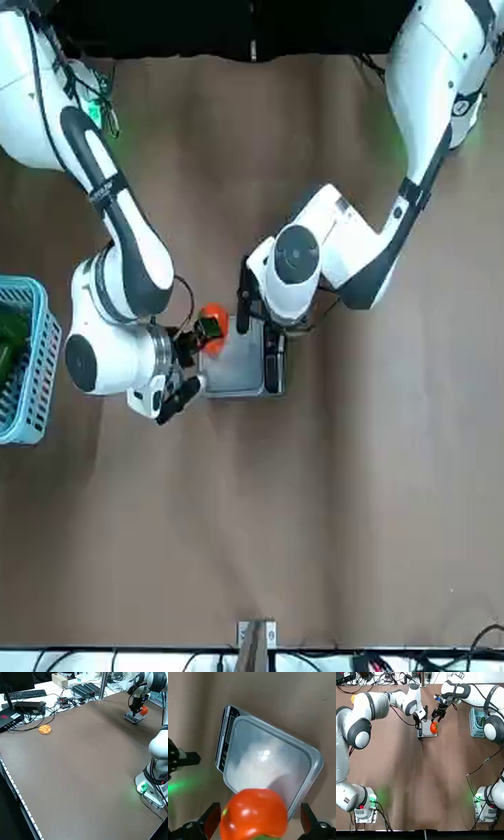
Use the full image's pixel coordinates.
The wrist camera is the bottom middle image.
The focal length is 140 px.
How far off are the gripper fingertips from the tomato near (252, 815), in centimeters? 1.6cm, roughly.
